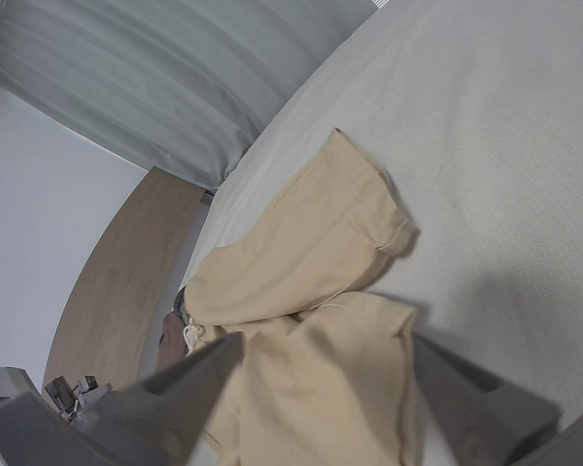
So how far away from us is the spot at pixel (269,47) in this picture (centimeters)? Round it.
78 cm or so.
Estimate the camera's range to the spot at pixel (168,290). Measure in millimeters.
It's 978 mm away.
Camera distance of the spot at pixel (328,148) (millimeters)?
Maybe 278 mm.
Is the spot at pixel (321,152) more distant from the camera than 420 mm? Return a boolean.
False
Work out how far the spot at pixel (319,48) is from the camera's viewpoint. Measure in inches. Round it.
31 in.
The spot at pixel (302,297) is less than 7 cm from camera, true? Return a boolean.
False
